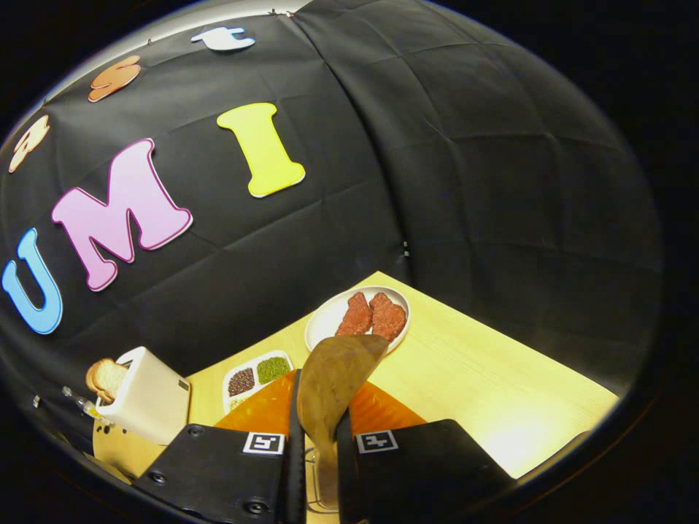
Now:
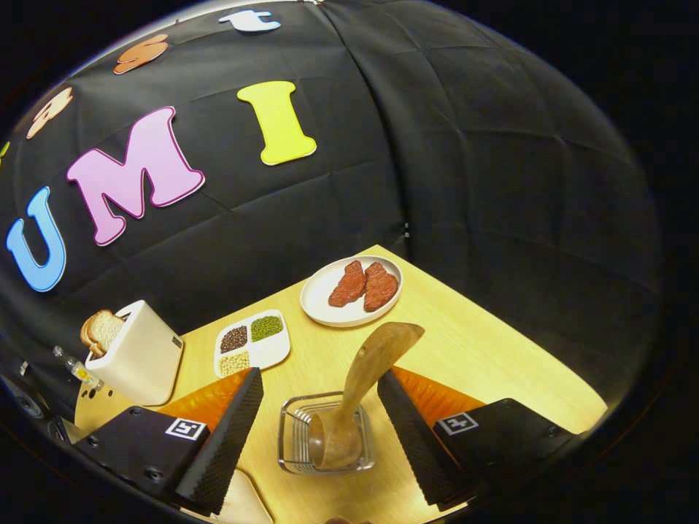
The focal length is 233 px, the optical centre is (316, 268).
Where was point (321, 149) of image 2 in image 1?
[310, 174]
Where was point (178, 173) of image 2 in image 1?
[164, 213]
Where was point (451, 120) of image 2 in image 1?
[439, 130]
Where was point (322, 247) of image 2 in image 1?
[321, 277]
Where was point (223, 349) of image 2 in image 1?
[231, 392]
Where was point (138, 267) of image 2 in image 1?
[136, 311]
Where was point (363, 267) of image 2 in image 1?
[367, 299]
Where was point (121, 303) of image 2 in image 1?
[122, 347]
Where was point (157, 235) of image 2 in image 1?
[151, 278]
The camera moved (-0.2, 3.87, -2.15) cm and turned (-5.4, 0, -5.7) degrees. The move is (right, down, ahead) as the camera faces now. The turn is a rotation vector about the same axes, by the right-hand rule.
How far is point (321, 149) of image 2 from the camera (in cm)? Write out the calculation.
Same point in image 1: (310, 174)
Lens distortion: too large to triangulate
Depth ≈ 59.8 cm
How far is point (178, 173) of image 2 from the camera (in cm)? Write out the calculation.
Same point in image 1: (164, 213)
Lens distortion: too large to triangulate
Depth ≈ 47.5 cm
